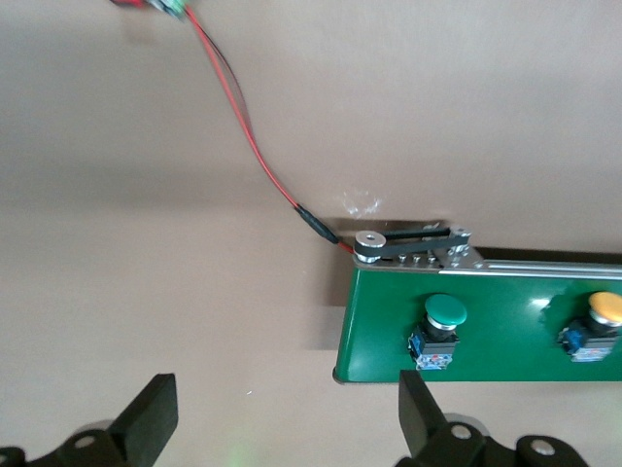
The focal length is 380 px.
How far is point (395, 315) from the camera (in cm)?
37.4
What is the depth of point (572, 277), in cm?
36.9
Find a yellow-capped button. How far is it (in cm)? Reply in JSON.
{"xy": [605, 304], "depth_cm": 37.3}
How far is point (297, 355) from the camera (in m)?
0.483
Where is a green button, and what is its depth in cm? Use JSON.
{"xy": [443, 306], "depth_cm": 35.8}
